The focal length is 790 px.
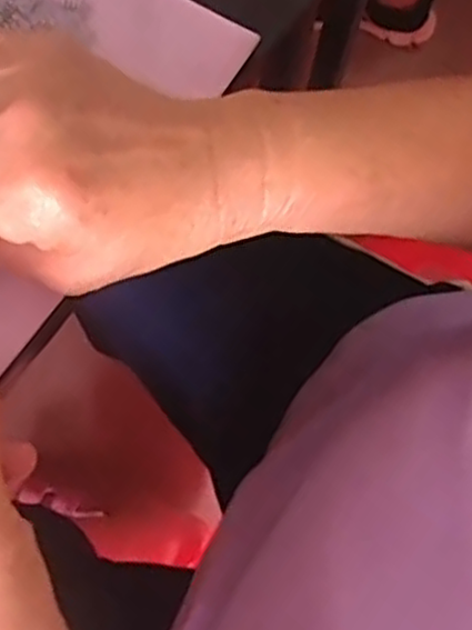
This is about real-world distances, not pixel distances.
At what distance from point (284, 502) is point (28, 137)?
216mm

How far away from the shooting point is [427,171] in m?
0.303

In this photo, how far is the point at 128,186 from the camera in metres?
0.246

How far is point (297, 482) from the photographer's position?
37.9 cm

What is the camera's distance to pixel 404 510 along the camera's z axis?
0.285 m

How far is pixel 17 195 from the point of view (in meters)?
0.229

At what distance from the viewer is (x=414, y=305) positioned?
1.571ft

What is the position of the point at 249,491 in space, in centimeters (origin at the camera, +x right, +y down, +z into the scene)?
(0.6, 8.7, 41.4)

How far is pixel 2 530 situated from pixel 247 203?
0.430 ft

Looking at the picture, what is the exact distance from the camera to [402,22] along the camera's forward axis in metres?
1.185

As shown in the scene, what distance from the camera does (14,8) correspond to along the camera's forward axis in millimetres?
328

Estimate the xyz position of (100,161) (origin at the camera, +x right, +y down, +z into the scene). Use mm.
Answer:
(-42, -48, 239)

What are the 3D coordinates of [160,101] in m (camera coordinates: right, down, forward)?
(-0.027, -0.077, 0.276)

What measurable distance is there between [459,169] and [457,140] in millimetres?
11

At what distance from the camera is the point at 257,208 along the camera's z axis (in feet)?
0.918

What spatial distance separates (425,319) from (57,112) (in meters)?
0.284

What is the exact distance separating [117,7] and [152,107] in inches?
3.56

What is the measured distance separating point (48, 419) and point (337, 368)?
0.597 metres
